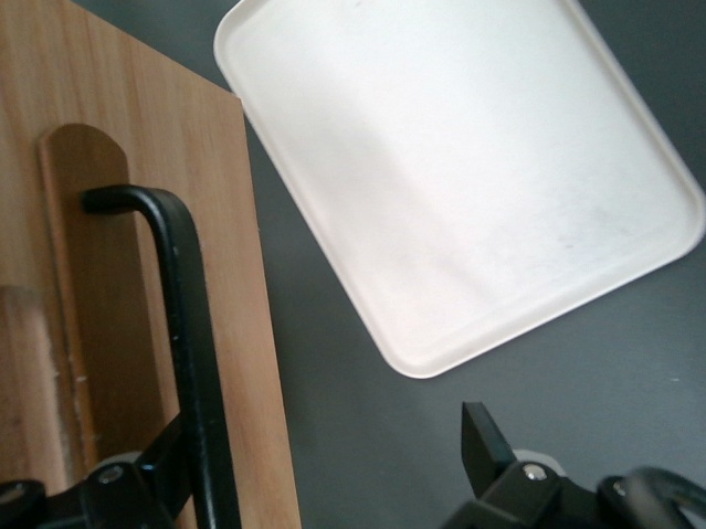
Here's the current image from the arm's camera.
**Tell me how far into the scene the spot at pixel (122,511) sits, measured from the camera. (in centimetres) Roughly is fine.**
8

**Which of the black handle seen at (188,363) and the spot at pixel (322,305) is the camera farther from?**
spot at pixel (322,305)

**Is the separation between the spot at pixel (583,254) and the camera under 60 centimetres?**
yes

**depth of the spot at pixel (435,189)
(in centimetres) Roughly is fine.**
37

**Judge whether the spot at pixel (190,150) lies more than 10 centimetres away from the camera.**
yes

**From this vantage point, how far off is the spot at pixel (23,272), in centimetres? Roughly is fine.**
12

